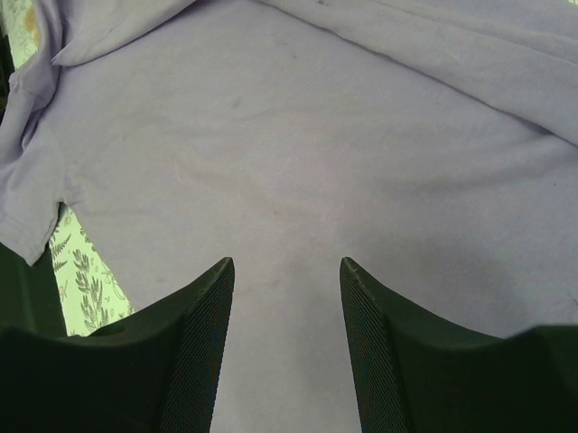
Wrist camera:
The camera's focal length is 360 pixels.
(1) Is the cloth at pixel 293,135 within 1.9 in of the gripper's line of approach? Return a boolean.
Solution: True
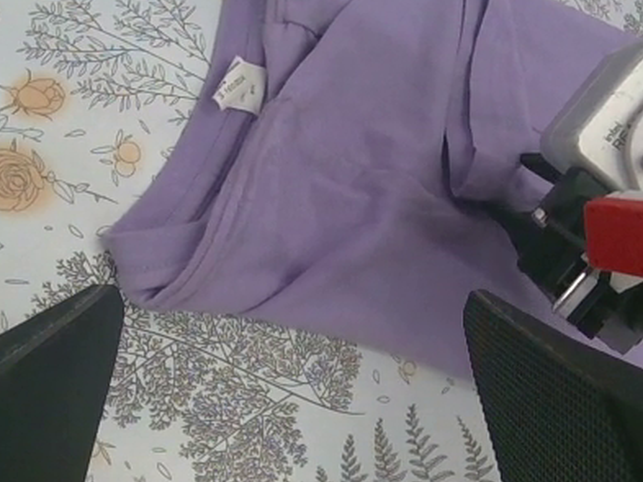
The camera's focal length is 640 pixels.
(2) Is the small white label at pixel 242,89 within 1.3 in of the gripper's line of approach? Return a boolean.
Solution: False
